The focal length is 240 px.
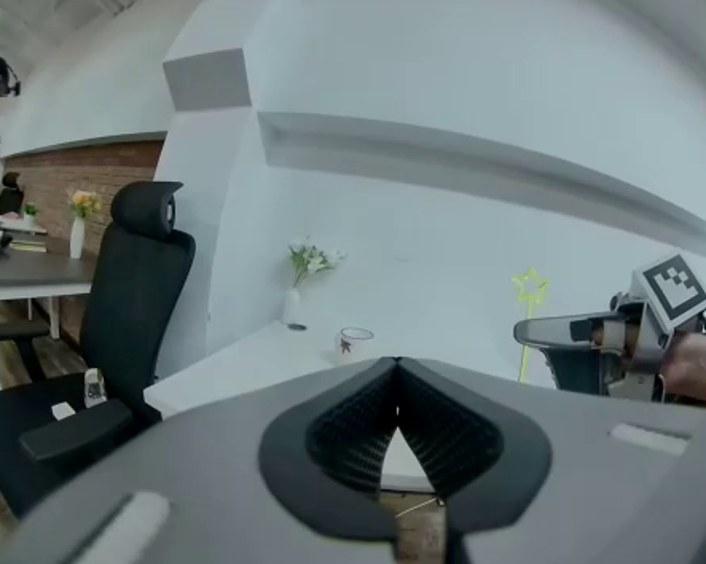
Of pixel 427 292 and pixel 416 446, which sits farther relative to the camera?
pixel 427 292

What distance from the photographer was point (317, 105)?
676 mm

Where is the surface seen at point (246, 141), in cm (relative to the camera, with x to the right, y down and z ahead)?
(-38.4, -46.6, 71.9)

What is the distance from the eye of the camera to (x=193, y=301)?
0.76 metres

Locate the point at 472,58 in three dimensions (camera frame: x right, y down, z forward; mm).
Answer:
(412, -807, 568)

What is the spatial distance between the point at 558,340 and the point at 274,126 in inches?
41.18

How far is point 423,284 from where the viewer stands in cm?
83.0

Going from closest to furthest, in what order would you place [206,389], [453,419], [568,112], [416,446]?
[453,419] → [416,446] → [206,389] → [568,112]

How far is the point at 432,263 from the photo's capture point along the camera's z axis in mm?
819

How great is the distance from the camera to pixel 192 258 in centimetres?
57.6

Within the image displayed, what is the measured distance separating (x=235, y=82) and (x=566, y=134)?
1.19 meters

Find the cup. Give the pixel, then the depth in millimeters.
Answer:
(354,340), 543 millimeters

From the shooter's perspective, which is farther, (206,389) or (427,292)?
(427,292)

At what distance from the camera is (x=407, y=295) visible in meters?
0.84

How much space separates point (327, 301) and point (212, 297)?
0.39 m

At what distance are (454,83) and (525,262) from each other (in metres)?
0.71

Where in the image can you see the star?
(528, 293)

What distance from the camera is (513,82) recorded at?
55.3cm

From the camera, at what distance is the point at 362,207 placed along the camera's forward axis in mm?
839
